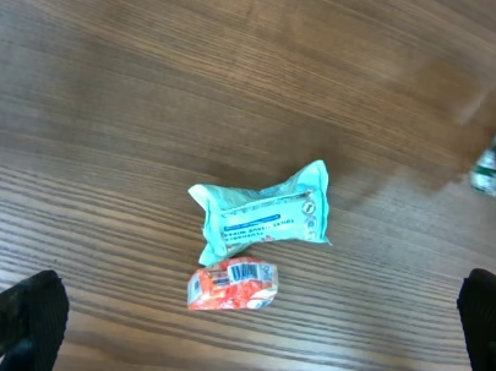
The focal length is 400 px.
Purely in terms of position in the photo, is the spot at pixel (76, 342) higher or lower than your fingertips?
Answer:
In the photo, the spot at pixel (76, 342) appears lower than the fingertips.
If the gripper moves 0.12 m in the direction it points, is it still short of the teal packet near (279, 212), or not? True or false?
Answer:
True
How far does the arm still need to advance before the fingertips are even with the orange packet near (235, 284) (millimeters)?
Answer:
Around 177 mm to go.
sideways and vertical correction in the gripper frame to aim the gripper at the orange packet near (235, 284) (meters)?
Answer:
The gripper should go 0.025 m to the left and 0.172 m down.
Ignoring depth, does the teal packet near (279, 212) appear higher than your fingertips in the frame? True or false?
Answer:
True.
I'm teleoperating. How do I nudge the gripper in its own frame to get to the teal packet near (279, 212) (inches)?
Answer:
Using the gripper's own axes, the move from the fingertips to the teal packet near (279, 212) is 0.5 in to the right, 4.8 in down and 8.2 in forward.
